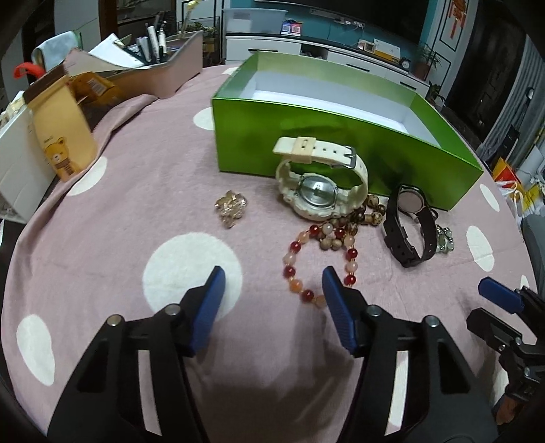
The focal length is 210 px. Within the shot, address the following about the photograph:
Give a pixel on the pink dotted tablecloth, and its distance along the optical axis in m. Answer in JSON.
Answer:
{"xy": [136, 190], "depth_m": 0.166}

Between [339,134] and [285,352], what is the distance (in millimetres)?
154

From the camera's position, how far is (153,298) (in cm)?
11.7

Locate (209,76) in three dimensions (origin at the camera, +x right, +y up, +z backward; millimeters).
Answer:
(-124, 276, -334)

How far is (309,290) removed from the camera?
129 mm

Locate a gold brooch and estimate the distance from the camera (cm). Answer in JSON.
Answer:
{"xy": [231, 206], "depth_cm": 15.0}

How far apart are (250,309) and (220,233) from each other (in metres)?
0.060

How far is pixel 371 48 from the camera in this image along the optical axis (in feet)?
4.505

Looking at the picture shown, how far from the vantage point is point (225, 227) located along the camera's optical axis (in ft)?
0.509

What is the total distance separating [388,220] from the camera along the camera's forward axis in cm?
15.7

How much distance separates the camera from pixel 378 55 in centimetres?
142.5

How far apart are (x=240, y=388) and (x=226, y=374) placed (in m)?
0.013

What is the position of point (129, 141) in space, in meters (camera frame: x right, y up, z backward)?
(-0.181, 0.093, -0.207)

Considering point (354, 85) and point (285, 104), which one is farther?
point (354, 85)

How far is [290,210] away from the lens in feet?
0.559

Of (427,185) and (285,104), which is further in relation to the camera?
(427,185)

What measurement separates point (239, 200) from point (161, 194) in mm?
75

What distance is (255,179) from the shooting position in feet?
0.611

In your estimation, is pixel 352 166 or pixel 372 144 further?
pixel 372 144
